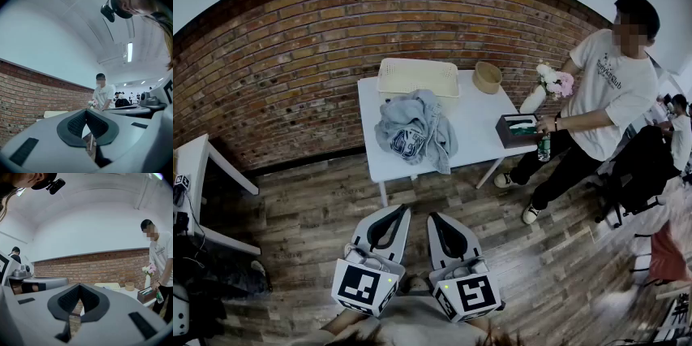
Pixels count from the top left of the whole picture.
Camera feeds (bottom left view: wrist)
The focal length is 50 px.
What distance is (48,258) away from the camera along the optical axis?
1000mm

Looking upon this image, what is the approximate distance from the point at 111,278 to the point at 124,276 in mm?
252

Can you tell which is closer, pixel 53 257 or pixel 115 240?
pixel 115 240

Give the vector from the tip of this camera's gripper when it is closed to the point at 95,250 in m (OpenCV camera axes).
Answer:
(0.173, -0.196, 0.740)

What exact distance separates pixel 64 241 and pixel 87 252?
1.791 feet

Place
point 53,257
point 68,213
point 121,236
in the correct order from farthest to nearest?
point 68,213
point 53,257
point 121,236

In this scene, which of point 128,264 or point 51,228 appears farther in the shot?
point 51,228

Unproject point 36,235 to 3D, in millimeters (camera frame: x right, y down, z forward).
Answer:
(-1858, -934, 1284)

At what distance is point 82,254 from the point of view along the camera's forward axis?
1.020 meters

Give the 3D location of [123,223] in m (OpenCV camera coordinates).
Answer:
(0.798, -0.746, 0.837)

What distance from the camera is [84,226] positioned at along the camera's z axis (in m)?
0.950

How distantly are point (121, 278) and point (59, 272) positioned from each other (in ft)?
4.225

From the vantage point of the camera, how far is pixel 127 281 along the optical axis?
78.5cm

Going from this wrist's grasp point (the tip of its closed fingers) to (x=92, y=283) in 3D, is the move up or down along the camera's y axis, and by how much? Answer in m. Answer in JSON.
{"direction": "down", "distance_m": 0.400}

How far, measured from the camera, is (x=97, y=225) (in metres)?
0.915

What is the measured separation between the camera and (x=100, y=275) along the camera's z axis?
0.898m

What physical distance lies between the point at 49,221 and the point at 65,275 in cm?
185.2

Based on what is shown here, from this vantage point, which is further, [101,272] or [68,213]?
[68,213]

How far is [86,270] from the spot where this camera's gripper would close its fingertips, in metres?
0.863

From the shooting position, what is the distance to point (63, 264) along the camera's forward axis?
106.4 cm

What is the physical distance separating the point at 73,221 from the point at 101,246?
903mm

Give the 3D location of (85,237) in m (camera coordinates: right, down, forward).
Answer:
(-0.012, -0.414, 0.910)

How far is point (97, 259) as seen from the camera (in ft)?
3.130

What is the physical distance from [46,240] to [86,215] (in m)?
1.183

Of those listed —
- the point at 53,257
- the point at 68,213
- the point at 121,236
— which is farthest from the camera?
the point at 68,213

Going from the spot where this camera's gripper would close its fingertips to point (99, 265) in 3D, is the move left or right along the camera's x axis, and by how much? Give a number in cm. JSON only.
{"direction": "right", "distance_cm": 25.7}

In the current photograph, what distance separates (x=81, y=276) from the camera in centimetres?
95.1
